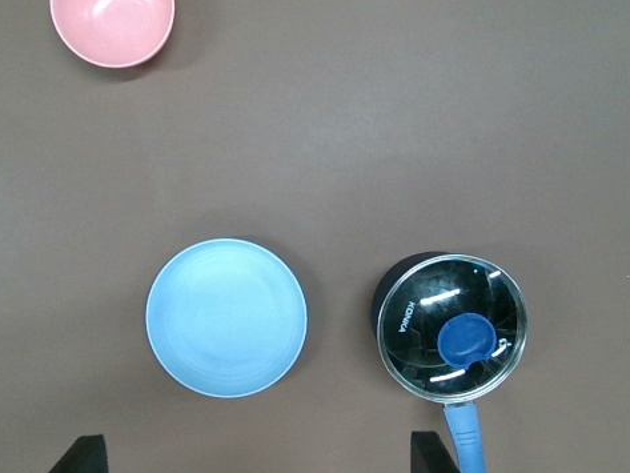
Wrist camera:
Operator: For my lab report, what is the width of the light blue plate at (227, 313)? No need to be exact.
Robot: 20 cm
